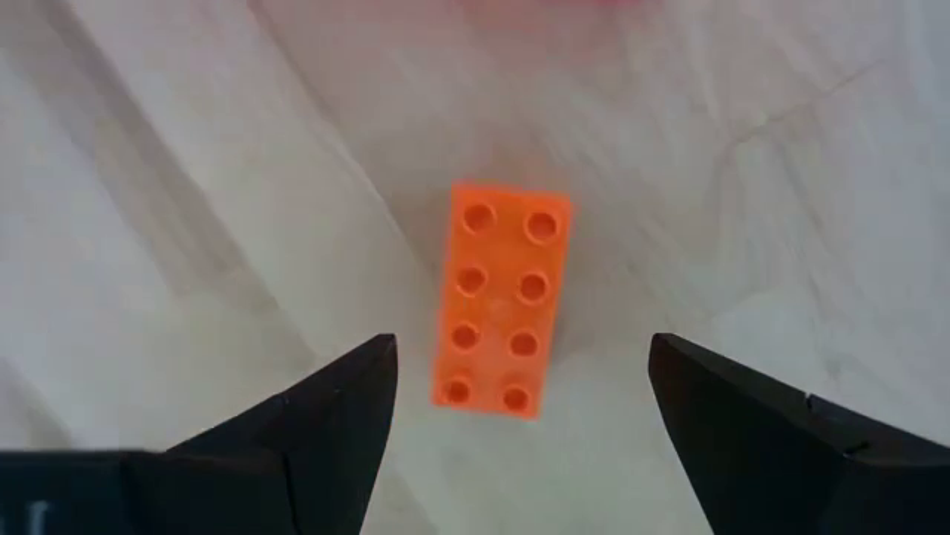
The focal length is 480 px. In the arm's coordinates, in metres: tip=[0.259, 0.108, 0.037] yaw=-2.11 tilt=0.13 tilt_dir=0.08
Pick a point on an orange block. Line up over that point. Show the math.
Orange block: at (505, 297)
Where the gripper would land: (522, 320)
Error right in the picture ≈ -0.005 m
Error up in the picture ≈ 0.006 m
Picture right, in the arm's axes = (cos(yaw), sin(yaw)) = (cos(-2.11), sin(-2.11)) = (-0.513, -0.858)
Picture up, in the arm's axes = (-sin(yaw), cos(yaw)) = (0.858, -0.513)
Move = error right × picture right + error up × picture up = -0.005 × (-0.513, -0.858) + 0.006 × (0.858, -0.513) = (0.008, 0.001) m
New position = tip + move = (0.259, 0.108) + (0.008, 0.001) = (0.267, 0.109) m
Distance to move = √(0.008² + 0.001²) = 0.008 m
Lined up to begin with (within 0.02 m)? 0.008 < 0.02, so yes
